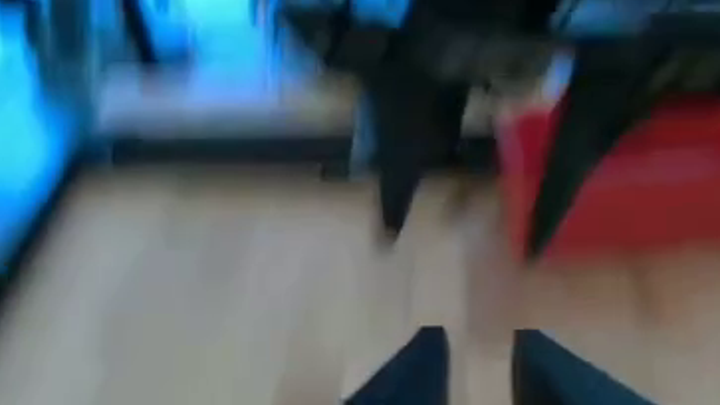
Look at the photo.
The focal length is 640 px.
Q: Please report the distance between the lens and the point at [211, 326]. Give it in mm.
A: 502 millimeters
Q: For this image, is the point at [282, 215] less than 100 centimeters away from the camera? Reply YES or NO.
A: YES
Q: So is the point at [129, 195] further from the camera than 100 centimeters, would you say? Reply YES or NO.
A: NO
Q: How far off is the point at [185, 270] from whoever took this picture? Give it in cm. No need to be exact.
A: 55 centimeters
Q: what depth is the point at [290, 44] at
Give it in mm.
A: 264 millimeters
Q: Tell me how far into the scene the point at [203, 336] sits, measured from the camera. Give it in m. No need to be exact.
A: 0.50 meters
